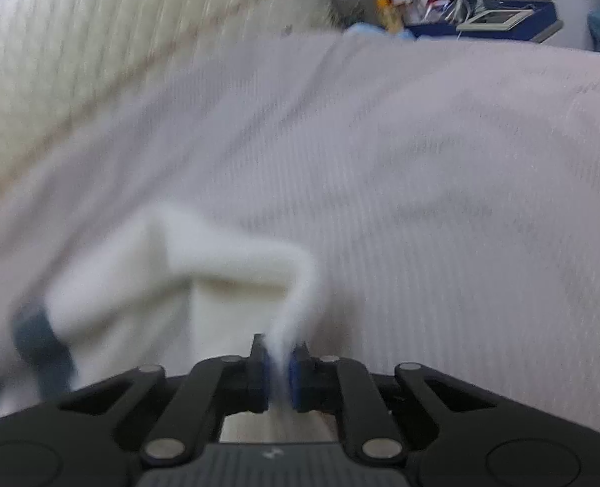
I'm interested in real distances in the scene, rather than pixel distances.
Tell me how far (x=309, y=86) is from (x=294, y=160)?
0.580 feet

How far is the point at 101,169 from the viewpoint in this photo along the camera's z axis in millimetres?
494

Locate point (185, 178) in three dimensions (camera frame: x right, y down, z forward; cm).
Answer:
(-14.4, -8.2, 44.5)

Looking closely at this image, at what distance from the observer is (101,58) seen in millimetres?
684

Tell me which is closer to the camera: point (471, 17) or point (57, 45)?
point (57, 45)

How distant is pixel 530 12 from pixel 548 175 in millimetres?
810

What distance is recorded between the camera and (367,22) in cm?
87.2

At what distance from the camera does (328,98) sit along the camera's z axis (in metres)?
0.43

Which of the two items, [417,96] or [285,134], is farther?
[285,134]

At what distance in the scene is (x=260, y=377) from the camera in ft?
0.31

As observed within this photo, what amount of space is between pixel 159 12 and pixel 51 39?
0.880ft

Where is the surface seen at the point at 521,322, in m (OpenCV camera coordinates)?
(0.091, 0.032, 0.130)

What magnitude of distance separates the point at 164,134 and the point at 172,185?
0.353ft

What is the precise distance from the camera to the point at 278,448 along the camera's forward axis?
0.06 metres

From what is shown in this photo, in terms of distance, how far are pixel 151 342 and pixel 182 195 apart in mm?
268

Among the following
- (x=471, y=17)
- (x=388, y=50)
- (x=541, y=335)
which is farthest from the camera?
(x=471, y=17)

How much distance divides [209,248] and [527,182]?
0.17 m

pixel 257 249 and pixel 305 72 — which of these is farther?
pixel 305 72

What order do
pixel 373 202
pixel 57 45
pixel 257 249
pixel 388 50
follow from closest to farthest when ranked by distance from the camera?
pixel 257 249, pixel 373 202, pixel 388 50, pixel 57 45

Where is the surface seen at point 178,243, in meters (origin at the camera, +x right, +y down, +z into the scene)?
(-0.062, 0.000, 0.181)

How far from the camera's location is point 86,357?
179 millimetres

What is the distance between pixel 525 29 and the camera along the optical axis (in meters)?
0.59

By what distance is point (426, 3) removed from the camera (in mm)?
864
